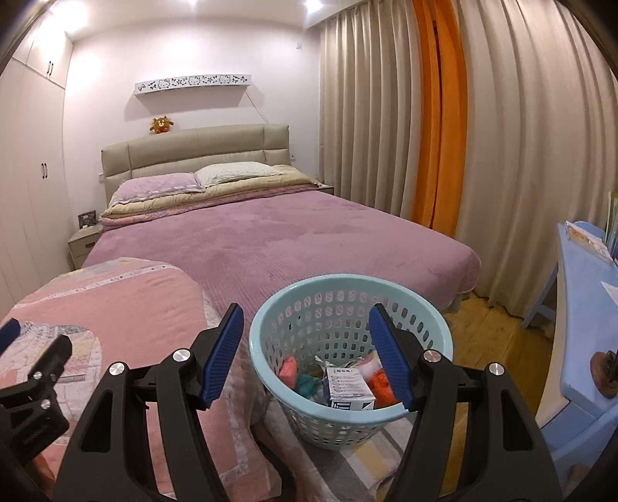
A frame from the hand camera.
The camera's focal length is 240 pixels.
The camera depth at point x=243, y=114 is 204 cm.
The camera is separated from point x=229, y=256 by 83 cm.
Between point x=225, y=418 and point x=464, y=233, the distance is 166 cm.
